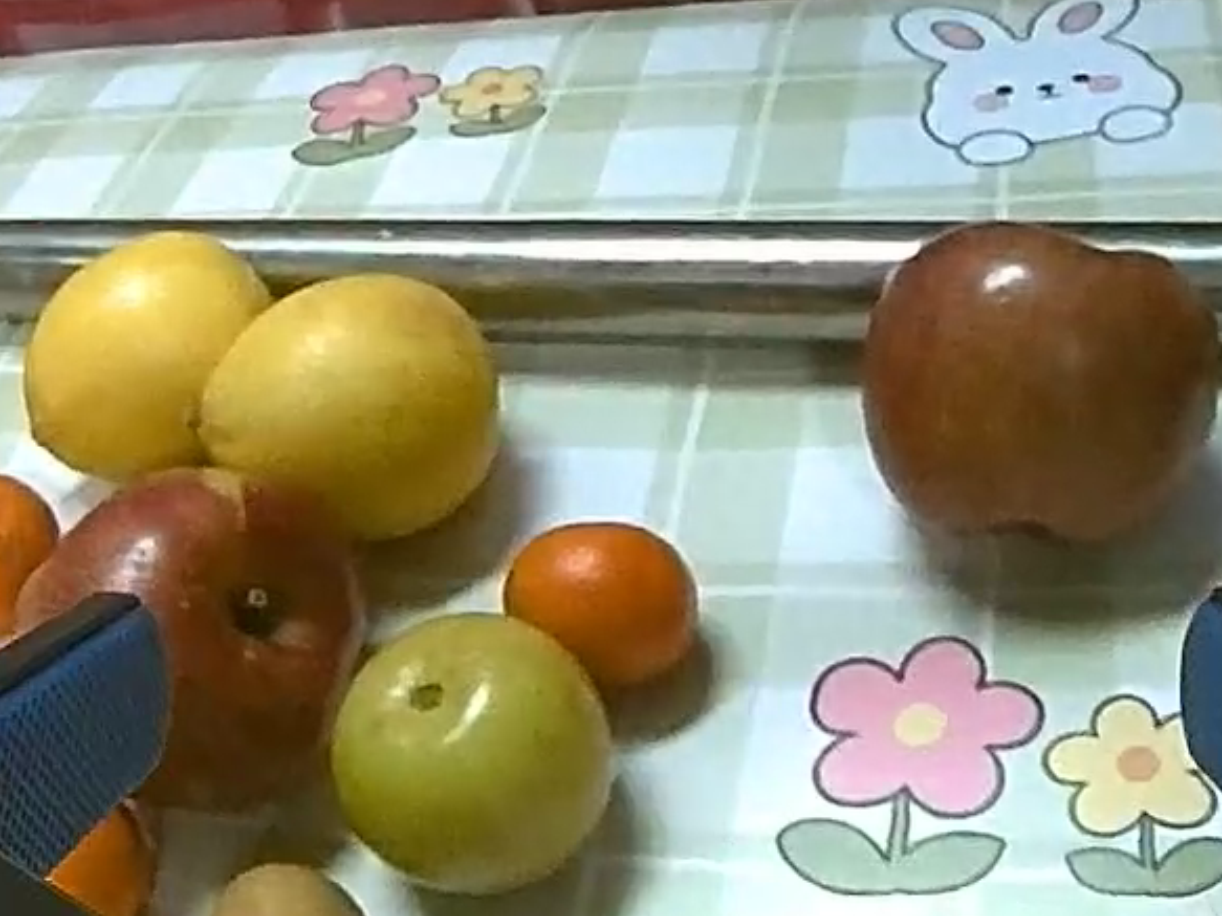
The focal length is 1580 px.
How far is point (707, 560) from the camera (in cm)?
30.9
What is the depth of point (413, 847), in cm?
23.9
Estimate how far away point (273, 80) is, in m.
0.503
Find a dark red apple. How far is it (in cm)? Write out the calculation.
Location: (1040, 380)
Edges: (863, 371), (1214, 398)
Size in pixels = √((1214 − 863)² + (398 − 371)²) = 352 px
Real size ≈ 6.4 cm
Distance = focal length × real size ÷ size in pixels = 1580 × 6.4 ÷ 352 = 28.7 cm
